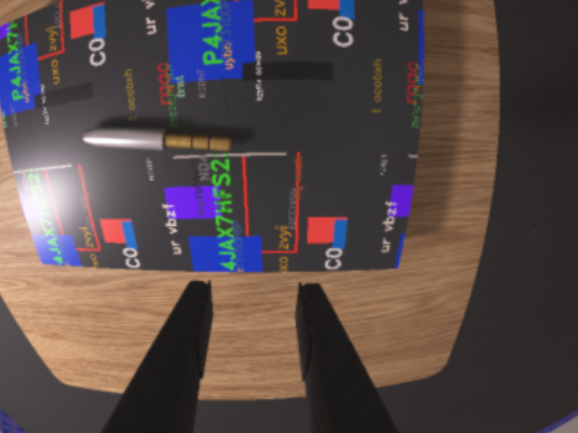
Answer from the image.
The book is located 9 centimeters from the end effector's fingertips.
The side-to-side move that centers the gripper on the plug is 5 centimeters left.
Centering the claw on the surface at (413, 404) means moving it 17 centimeters right and 24 centimeters down.
The displacement from the fingertips to the surface at (271, 152) in the end-effector frame is 1 centimeter right, 2 centimeters up and 7 centimeters forward.
Along where the gripper points, the separation between its tips and the plug is 6 centimeters.
